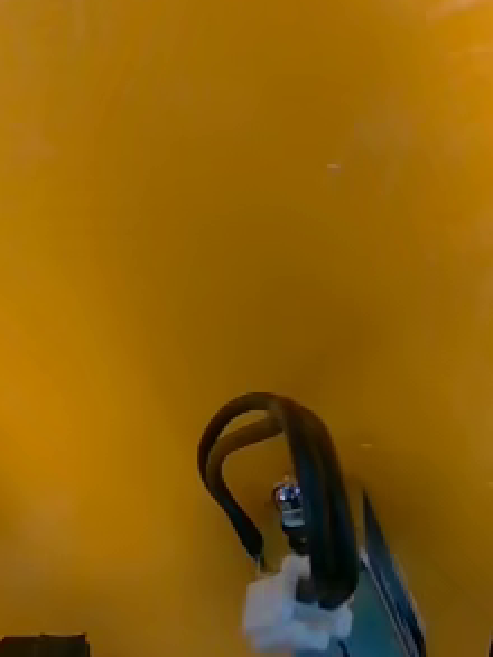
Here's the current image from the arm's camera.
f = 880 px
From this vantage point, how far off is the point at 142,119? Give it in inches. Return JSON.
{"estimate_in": 3.7}

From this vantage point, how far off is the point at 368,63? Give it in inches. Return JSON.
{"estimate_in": 3.6}

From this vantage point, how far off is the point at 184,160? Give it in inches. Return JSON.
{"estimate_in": 3.8}

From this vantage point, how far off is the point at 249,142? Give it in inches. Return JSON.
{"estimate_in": 3.7}

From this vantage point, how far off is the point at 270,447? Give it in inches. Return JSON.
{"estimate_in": 4.4}

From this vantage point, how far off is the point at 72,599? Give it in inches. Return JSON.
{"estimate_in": 4.9}

